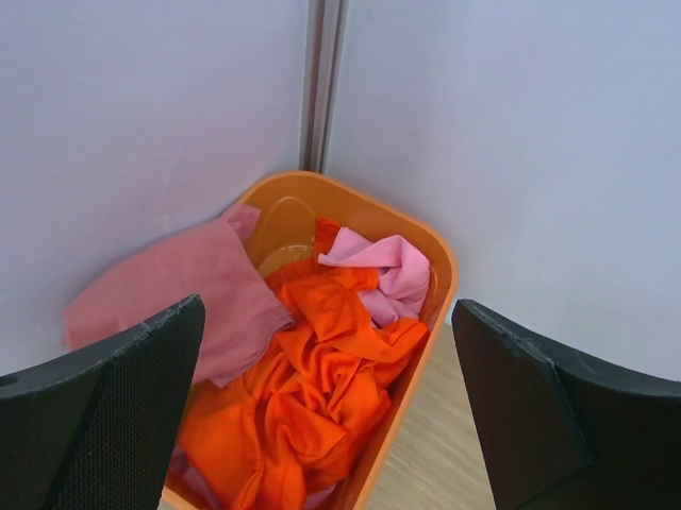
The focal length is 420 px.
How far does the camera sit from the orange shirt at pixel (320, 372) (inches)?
It's about 16.6 in away.
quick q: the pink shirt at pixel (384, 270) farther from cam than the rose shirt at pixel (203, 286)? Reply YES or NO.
YES
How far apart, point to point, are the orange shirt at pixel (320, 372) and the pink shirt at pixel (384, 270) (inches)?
About 6.9 in apart.
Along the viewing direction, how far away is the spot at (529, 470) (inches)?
Its depth is about 3.7 in.
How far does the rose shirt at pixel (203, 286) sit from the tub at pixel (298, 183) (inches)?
That's roughly 7.6 in.
